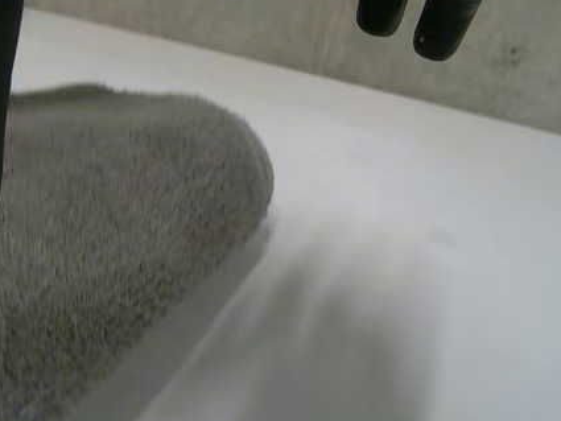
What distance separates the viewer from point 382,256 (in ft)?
1.030

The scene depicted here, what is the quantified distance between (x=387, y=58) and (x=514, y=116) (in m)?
0.159

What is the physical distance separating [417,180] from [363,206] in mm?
77

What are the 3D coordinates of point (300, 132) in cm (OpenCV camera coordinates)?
(1.7, -7.1, 47.3)

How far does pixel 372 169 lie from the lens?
1.385 feet

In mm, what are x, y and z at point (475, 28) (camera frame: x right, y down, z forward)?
(218, -206, 599)

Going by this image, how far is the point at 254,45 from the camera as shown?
703mm

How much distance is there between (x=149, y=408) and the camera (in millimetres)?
198

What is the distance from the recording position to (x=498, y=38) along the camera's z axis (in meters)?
0.596

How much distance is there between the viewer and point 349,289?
28.2cm

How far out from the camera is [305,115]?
521mm

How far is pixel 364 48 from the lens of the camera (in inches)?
25.68

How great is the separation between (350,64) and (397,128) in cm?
17.4

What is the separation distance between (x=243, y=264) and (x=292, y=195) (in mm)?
90

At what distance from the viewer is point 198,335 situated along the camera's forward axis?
23.3cm

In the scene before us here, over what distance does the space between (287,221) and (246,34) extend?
448mm

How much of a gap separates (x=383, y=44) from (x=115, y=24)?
1.348 ft

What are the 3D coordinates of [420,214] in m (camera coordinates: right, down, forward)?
(0.094, 0.002, 0.369)
